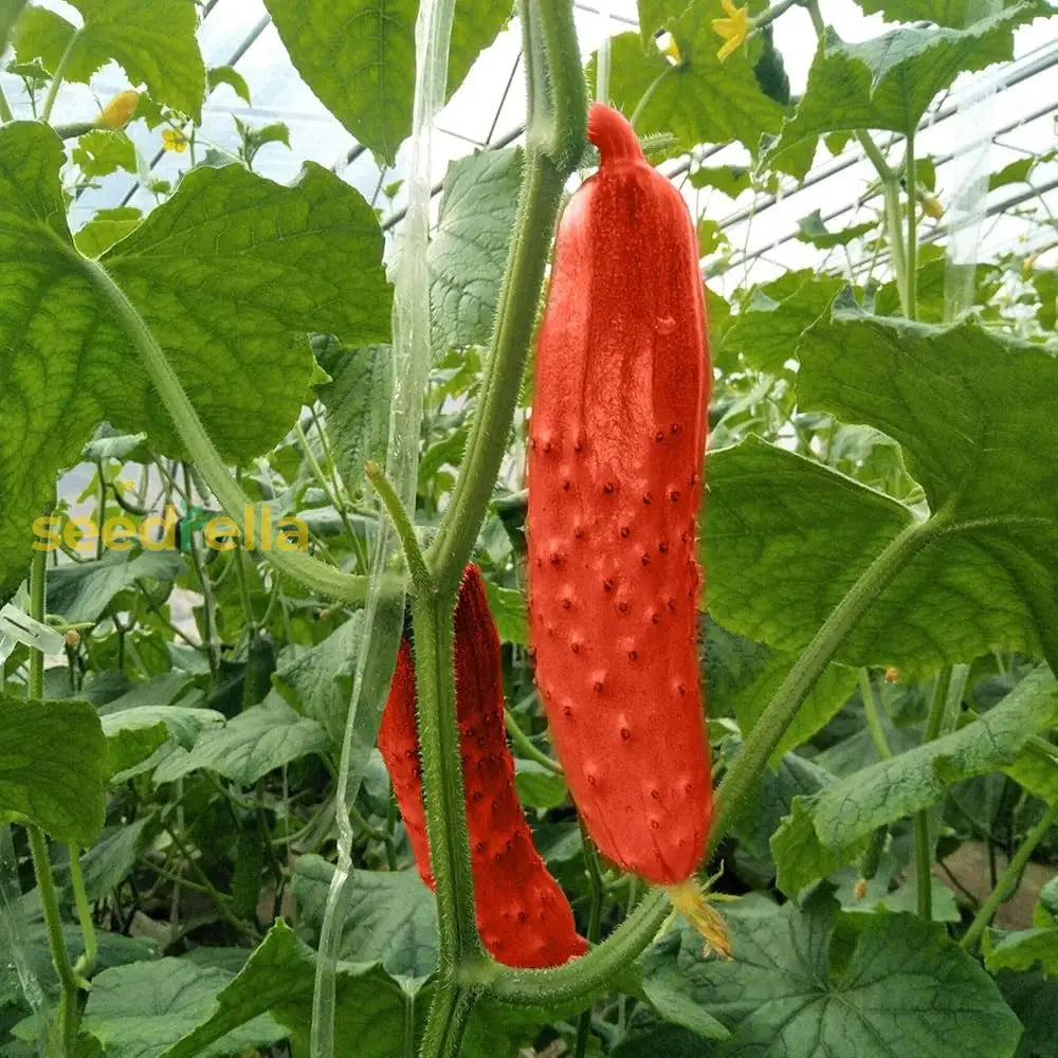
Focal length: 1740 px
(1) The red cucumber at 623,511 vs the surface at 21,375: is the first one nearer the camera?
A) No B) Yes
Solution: B
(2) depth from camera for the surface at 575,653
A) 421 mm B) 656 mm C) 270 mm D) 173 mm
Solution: A
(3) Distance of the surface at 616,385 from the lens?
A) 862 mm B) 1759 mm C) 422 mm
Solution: C
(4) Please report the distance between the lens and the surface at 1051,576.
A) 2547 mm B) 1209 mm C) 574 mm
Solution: C
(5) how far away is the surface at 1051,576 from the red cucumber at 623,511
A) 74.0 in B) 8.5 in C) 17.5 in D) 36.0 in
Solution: B
